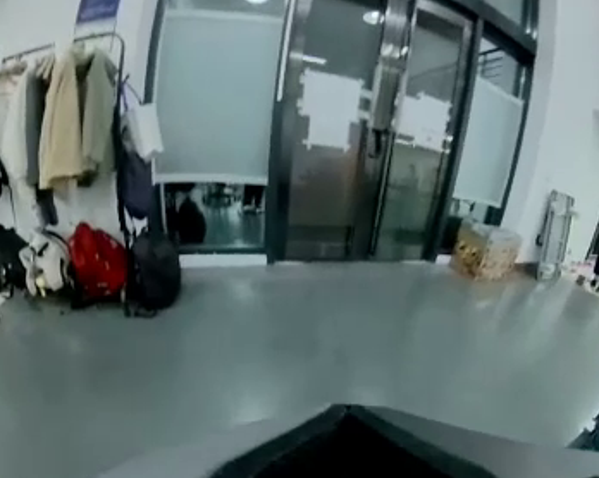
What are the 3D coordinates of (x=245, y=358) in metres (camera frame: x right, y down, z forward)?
(-0.260, 0.537, 1.111)

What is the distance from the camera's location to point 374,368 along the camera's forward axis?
107.3 cm

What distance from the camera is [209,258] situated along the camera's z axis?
6.752 feet

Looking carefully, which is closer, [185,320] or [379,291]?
[185,320]

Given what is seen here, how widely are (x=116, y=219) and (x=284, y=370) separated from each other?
138.0 centimetres

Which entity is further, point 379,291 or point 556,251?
point 556,251

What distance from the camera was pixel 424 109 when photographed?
203.2cm

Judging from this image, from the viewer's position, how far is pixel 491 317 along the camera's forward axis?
1.515 metres

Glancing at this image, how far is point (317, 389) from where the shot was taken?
0.952 meters

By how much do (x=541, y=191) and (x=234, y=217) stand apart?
3228 millimetres

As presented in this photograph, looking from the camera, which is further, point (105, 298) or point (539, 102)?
point (539, 102)

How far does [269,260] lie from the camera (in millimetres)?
2144

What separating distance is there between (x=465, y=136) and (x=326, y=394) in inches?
98.19

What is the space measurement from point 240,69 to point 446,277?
242.9cm

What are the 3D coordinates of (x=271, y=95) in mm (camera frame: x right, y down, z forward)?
(-228, -1057, 1850)

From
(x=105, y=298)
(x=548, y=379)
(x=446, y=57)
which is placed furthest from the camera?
(x=446, y=57)

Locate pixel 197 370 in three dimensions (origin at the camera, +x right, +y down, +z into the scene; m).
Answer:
(-0.458, 0.550, 1.018)

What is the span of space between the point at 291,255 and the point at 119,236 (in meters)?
1.288

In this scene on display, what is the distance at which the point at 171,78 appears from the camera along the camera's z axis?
1.692 meters

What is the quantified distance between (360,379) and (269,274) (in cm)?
114.0

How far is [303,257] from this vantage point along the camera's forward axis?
225.3 centimetres

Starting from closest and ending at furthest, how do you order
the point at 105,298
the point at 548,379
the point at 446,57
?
the point at 548,379
the point at 105,298
the point at 446,57

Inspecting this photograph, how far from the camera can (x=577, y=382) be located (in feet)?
2.752
